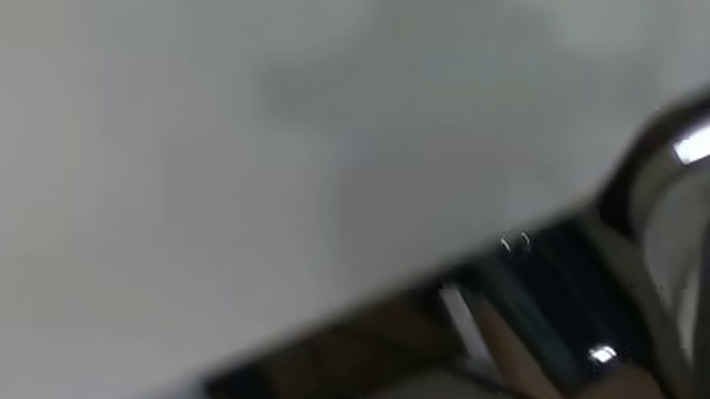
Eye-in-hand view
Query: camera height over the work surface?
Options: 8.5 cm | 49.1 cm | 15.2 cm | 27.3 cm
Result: 49.1 cm
